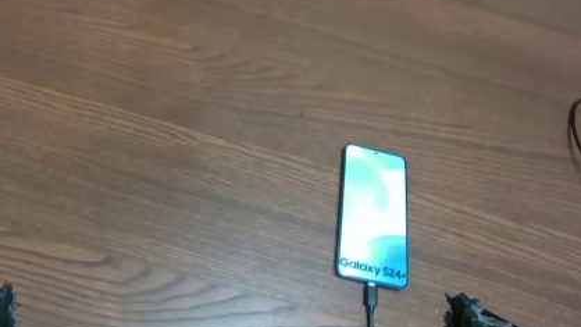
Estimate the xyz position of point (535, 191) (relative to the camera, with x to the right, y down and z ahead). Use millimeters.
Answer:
(299, 34, 595)

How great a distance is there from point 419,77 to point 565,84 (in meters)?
0.242

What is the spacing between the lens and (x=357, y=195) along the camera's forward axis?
0.509 meters

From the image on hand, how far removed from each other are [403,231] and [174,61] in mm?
327

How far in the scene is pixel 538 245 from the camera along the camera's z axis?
1.819 feet

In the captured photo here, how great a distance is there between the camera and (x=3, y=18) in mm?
495

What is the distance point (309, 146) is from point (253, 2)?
235 mm

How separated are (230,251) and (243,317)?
64 millimetres

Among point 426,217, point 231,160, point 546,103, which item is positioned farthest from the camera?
point 546,103

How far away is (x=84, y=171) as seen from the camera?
436 mm

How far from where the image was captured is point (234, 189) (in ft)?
1.559

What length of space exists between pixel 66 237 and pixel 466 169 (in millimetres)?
463

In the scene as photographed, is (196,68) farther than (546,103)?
No

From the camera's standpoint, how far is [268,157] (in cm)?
50.7

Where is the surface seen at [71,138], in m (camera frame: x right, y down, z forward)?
(-0.229, -0.026, 0.449)

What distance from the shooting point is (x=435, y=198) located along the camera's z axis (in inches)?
21.47

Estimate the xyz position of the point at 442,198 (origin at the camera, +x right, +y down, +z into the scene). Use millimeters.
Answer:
(174, 40, 548)

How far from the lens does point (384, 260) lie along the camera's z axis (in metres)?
0.477

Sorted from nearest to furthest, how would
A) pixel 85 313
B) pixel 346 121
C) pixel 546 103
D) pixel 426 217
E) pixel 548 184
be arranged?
pixel 85 313, pixel 426 217, pixel 346 121, pixel 548 184, pixel 546 103

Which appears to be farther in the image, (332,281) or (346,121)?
(346,121)

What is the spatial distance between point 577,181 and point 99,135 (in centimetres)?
59.2

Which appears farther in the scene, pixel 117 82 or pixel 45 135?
pixel 117 82

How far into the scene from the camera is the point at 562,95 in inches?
27.64
